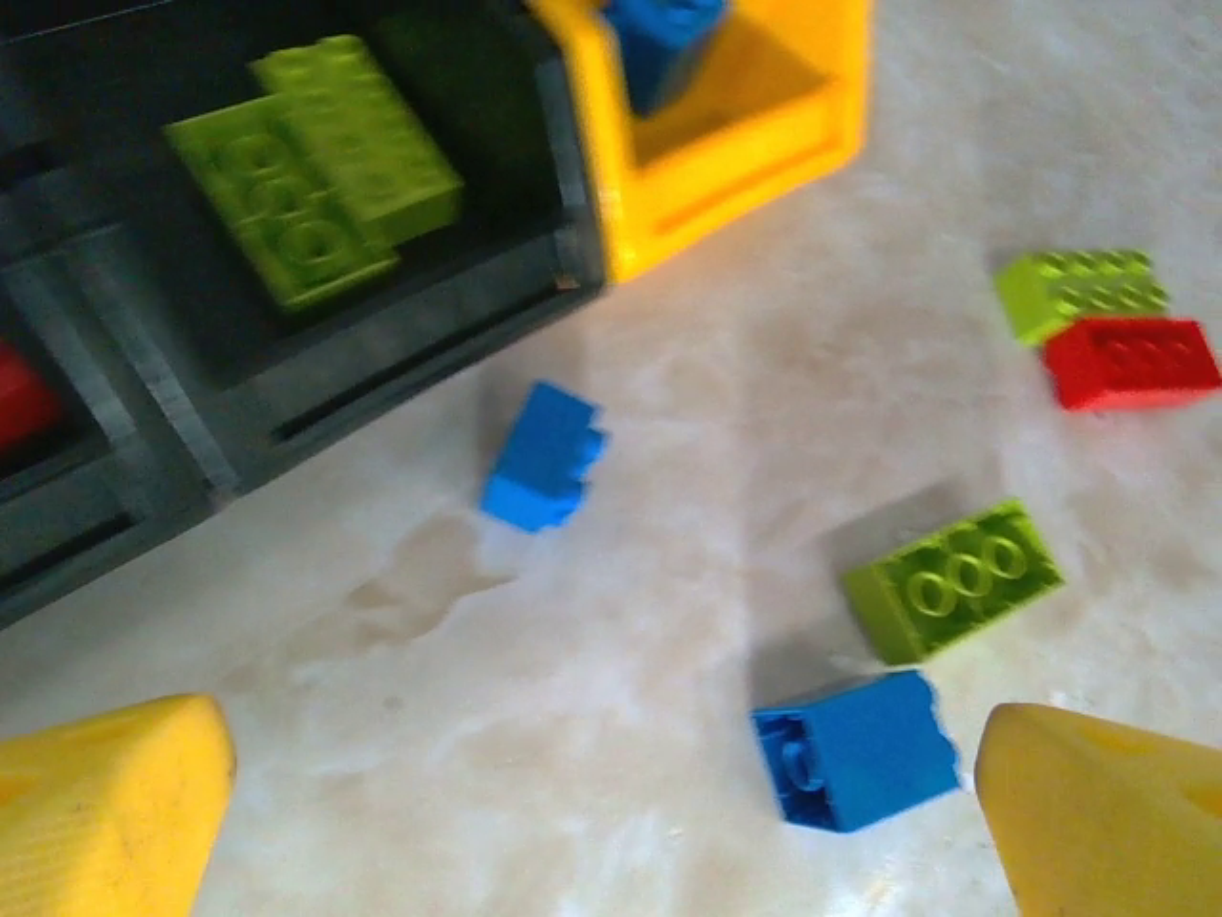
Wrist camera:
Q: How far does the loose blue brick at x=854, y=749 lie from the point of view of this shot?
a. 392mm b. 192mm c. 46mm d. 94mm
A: b
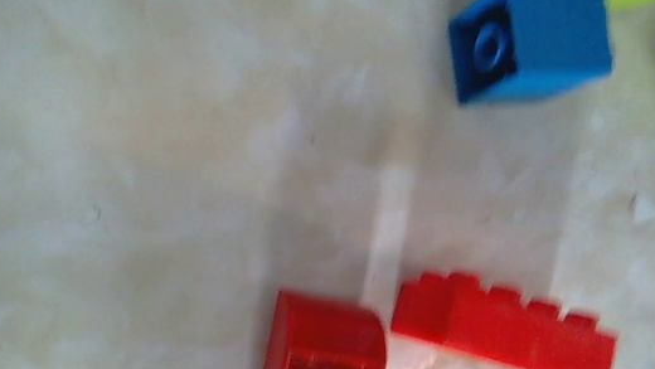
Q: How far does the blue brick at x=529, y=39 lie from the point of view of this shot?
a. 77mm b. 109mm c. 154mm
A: c
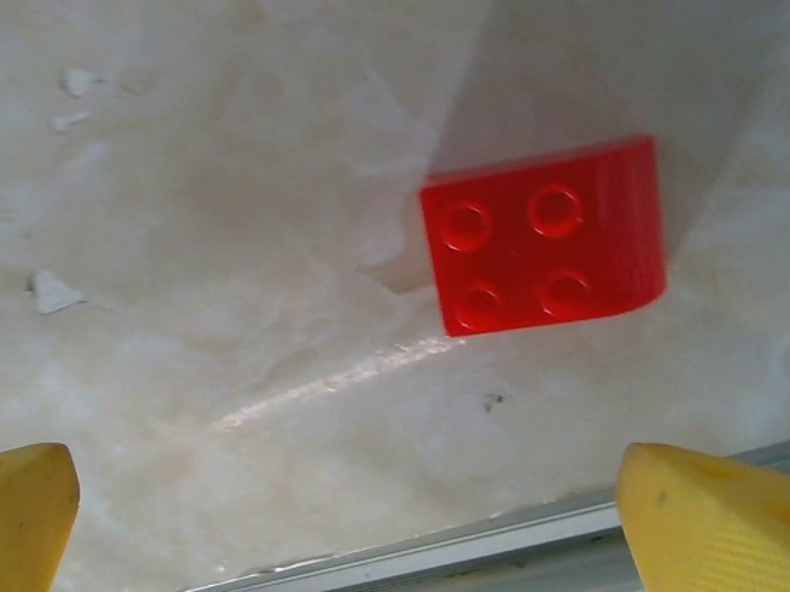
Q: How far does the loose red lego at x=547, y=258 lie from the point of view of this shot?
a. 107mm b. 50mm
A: a
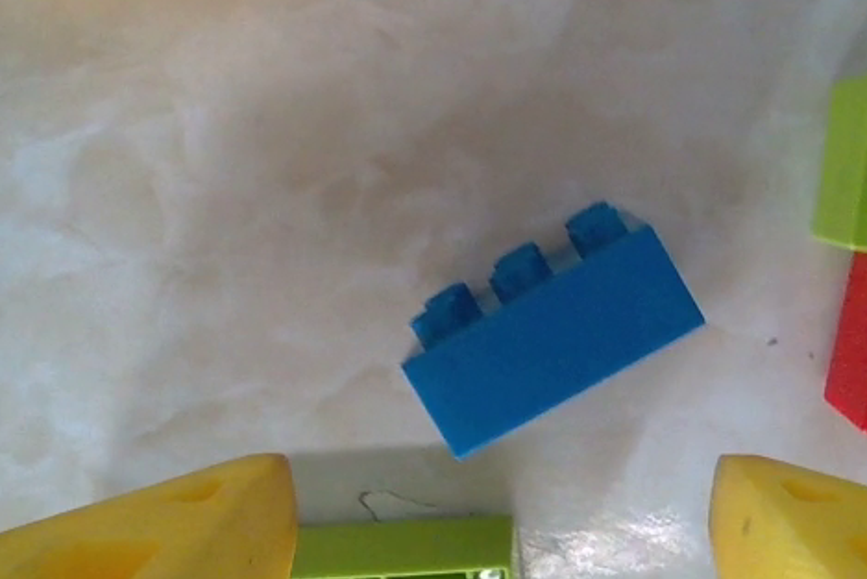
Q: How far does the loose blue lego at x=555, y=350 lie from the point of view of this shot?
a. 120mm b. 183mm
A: a
